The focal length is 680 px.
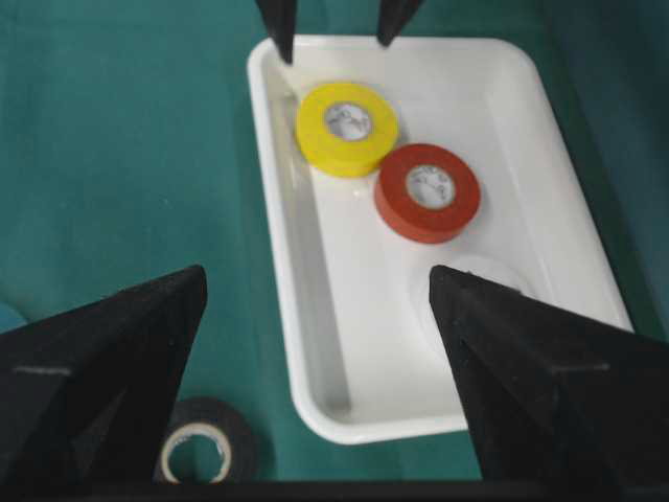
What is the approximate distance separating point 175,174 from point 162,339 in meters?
0.34

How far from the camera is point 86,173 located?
442 mm

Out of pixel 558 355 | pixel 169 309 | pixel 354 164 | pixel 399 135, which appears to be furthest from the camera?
pixel 399 135

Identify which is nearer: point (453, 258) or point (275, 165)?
point (275, 165)

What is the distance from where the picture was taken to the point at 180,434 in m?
0.37

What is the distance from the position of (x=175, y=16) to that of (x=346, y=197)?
197 mm

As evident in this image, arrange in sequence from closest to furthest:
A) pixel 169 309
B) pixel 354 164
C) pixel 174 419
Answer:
pixel 169 309 < pixel 174 419 < pixel 354 164

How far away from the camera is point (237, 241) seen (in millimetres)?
441

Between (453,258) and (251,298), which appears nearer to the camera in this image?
(251,298)

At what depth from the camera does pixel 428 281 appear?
17.92 inches

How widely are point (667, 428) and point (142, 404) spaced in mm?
88

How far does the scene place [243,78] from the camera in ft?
1.65

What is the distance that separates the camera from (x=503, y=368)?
0.11 m

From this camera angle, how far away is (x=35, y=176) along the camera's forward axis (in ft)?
1.42

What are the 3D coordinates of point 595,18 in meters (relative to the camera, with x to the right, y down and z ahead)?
(0.216, -0.198, 0.553)

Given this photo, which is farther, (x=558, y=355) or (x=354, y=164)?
(x=354, y=164)

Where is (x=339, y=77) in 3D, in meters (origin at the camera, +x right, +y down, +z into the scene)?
(0.007, -0.135, 0.502)

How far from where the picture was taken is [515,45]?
1.891 feet

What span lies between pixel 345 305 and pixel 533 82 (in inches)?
9.03

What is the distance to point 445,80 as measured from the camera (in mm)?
527

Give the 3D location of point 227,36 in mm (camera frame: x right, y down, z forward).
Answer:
(-79, -172, 518)

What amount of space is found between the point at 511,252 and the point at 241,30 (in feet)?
0.87

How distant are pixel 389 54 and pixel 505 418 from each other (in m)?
0.42
